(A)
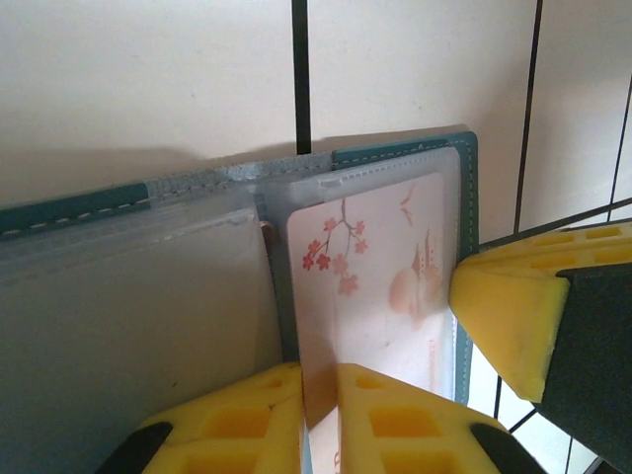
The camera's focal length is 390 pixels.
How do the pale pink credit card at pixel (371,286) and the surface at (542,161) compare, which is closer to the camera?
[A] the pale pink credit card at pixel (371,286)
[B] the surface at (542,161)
A

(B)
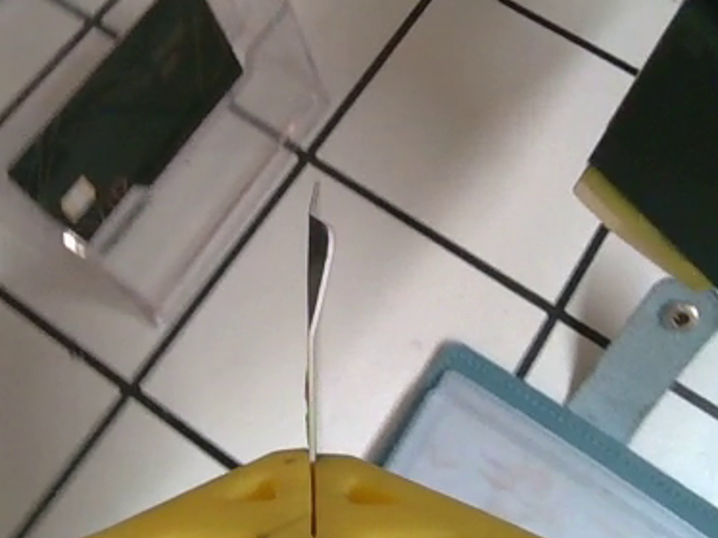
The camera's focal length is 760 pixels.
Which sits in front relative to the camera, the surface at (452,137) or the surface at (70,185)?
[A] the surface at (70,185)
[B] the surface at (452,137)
A

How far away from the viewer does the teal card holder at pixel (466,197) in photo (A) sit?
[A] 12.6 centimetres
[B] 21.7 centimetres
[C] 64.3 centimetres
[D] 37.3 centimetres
A

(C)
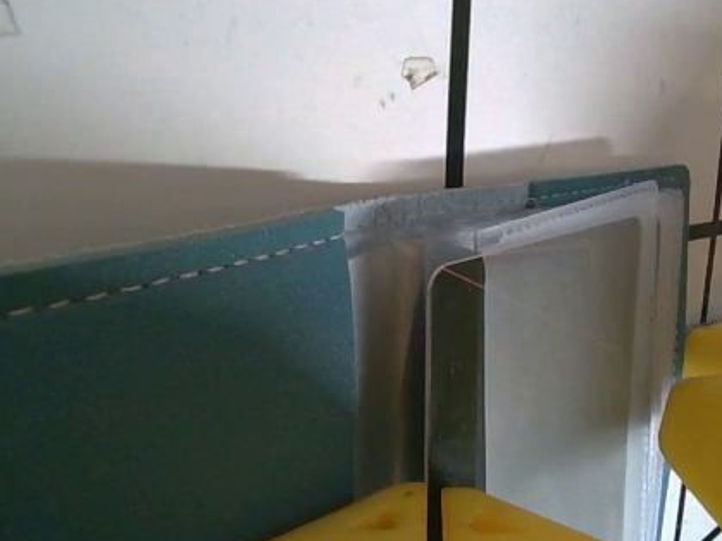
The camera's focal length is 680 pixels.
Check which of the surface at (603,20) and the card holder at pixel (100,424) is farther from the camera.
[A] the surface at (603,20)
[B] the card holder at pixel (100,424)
A

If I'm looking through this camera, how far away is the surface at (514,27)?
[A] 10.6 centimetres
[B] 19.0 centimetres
A

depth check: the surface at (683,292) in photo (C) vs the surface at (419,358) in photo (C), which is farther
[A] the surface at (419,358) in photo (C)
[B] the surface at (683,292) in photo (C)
B

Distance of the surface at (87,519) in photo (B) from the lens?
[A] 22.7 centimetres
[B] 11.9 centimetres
A

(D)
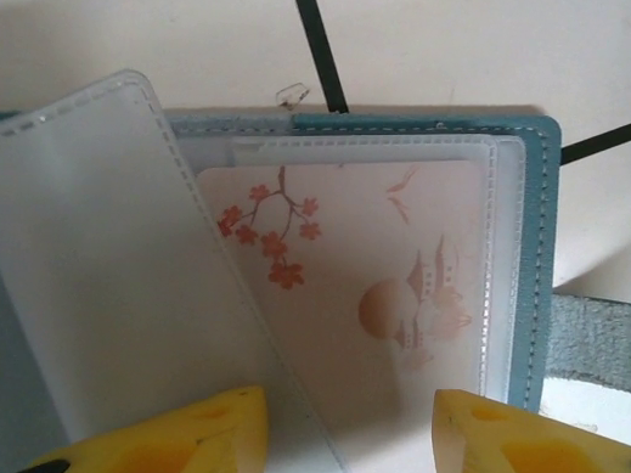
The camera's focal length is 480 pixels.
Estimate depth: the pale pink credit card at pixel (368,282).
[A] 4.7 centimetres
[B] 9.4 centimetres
B

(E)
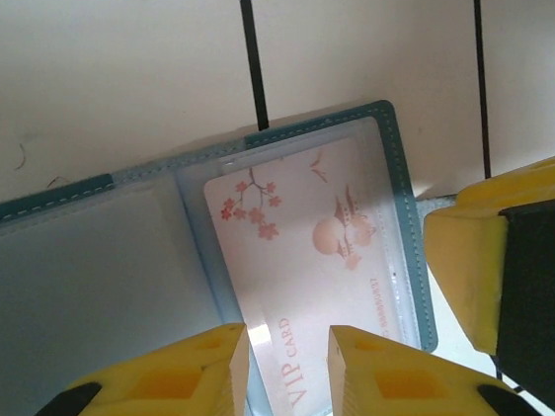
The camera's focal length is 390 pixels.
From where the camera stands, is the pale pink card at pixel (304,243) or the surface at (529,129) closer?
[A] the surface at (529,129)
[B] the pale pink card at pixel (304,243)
B

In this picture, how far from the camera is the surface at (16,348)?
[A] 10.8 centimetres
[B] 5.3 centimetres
A

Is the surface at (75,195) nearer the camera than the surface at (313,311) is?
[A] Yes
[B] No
A

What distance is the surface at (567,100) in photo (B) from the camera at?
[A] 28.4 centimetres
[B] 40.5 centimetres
A

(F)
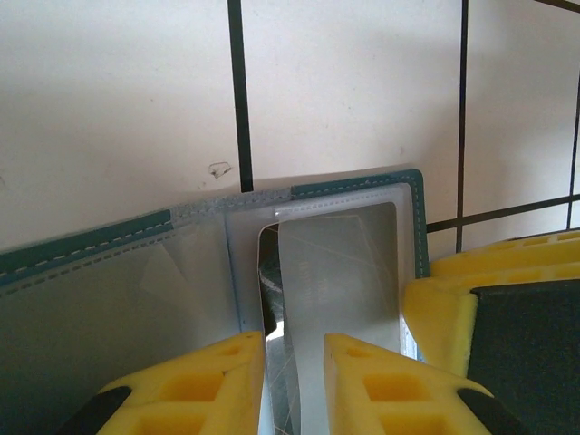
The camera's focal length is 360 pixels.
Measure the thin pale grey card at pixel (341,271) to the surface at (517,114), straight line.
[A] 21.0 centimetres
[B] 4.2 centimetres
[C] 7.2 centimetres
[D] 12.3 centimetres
D

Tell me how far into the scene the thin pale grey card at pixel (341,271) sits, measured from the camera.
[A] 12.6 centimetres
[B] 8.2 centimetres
A

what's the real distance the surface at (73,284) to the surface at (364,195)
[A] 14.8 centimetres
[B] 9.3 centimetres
B

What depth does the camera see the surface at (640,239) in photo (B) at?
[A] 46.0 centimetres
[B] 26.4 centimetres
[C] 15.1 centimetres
C

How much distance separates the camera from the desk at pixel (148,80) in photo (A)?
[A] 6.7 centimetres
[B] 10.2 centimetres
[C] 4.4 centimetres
A

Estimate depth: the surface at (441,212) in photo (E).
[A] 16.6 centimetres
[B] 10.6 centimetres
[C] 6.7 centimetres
B

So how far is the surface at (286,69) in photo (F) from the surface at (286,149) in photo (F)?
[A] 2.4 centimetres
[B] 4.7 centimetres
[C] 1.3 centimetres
A

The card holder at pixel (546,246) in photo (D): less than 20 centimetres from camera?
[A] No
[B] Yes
B

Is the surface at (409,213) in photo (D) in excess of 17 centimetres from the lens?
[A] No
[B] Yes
A

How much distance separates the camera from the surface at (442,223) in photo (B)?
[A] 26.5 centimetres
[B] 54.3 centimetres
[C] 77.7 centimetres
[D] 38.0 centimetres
A

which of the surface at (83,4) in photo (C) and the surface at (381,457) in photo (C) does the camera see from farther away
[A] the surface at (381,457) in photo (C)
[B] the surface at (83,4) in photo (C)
A

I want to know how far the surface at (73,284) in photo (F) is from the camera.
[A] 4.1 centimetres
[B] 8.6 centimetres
B

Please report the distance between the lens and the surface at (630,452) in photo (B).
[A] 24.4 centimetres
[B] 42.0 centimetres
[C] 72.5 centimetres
A

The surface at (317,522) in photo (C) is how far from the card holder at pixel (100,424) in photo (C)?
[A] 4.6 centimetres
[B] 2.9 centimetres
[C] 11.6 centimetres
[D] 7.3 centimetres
B

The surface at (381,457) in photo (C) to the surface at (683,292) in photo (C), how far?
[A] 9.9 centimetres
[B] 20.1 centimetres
A

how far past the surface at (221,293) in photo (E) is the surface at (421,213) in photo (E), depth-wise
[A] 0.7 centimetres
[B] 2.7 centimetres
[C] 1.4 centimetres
B

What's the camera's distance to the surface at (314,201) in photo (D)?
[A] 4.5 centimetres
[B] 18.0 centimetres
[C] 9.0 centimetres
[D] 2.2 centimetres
C

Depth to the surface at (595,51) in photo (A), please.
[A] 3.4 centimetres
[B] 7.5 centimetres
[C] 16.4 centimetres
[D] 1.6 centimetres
C

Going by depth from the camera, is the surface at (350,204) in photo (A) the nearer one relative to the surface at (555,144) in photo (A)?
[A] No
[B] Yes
B

